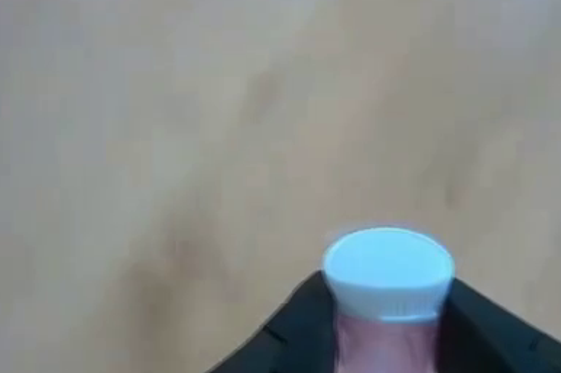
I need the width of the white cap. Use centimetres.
Edge to edge, the white cap spans 2.6 cm.
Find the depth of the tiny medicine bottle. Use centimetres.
In this image, the depth of the tiny medicine bottle is roughly 9.1 cm.
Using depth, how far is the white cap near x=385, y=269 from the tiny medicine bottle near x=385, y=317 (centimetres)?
As the crow flies, the white cap to the tiny medicine bottle is 1.0 cm.
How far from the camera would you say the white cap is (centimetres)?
The scene depth at the white cap is 9.5 cm.
